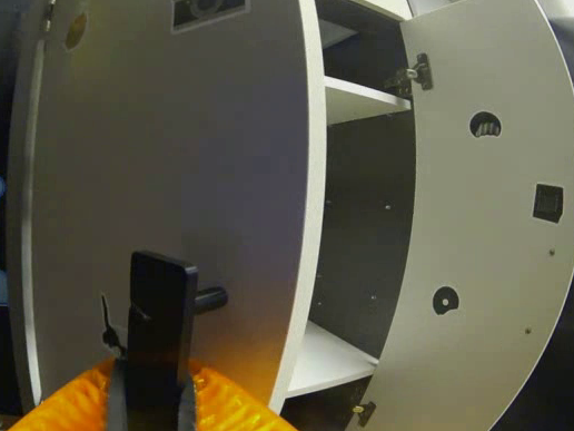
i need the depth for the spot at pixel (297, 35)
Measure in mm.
114 millimetres.
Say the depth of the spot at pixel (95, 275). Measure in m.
0.178 metres.
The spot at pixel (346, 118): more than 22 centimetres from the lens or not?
Yes.
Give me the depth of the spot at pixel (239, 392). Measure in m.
0.109 metres.
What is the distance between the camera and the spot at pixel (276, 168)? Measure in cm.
12.3 centimetres.
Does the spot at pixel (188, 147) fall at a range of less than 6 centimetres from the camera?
No.
